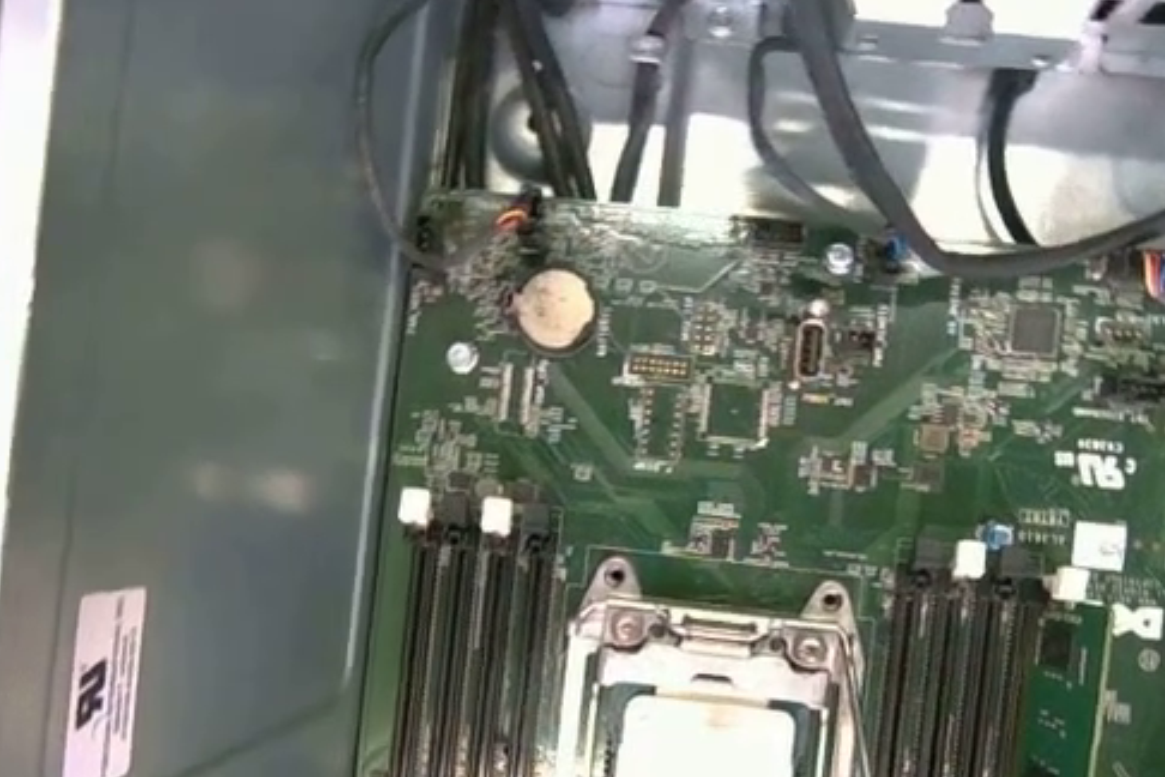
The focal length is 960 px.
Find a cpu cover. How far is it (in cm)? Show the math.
Pixel: (602, 660)
Opposite edges: (559, 750), (853, 754)
Size in the image = √((853 − 559)² + (754 − 750)²) = 294 px
Real size ≈ 7.5 cm
Distance = focal length × real size / size in the image = 960 × 7.5 / 294 = 24.5 cm
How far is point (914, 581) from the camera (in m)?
0.237
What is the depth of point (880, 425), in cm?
24.4
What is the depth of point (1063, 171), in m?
0.255
